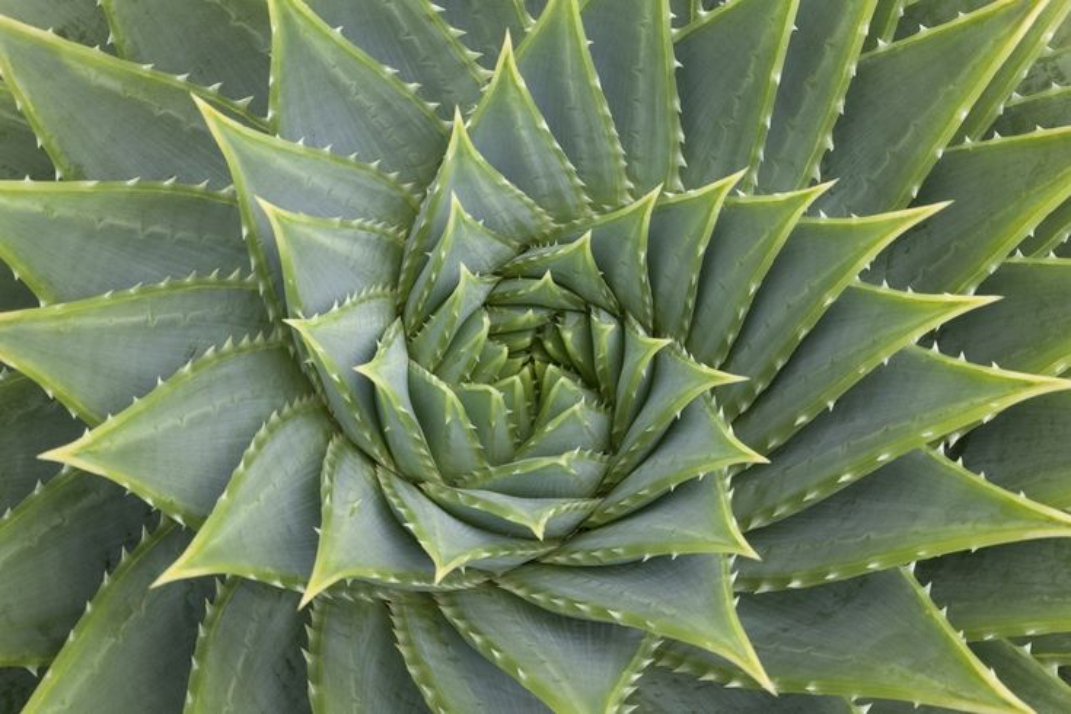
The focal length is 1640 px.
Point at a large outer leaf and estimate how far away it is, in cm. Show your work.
Pixel: (187, 426)
Edge pixels: (111, 478), (295, 365)
Apparent size = √((295 - 111)² + (478 - 365)²) = 216 px
Actual size ≈ 10.2 cm
Depth = focal length · actual size / apparent size = 1640 · 10.2 / 216 = 77.4 cm
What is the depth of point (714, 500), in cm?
74.3
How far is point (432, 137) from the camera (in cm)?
86.2
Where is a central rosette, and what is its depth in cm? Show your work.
Pixel: (510, 382)
Edge pixels: (287, 303), (746, 456)
Apparent size = √((746 - 287)² + (456 - 303)²) = 484 px
Actual size ≈ 23.4 cm
Depth = focal length · actual size / apparent size = 1640 · 23.4 / 484 = 79.3 cm
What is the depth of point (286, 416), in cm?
79.5
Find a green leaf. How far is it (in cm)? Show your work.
Pixel: (647, 599)
Edge pixels: (501, 576), (738, 620)
Apparent size = √((738 - 501)² + (620 - 576)²) = 241 px
Actual size ≈ 11.1 cm
Depth = focal length · actual size / apparent size = 1640 · 11.1 / 241 = 75.5 cm
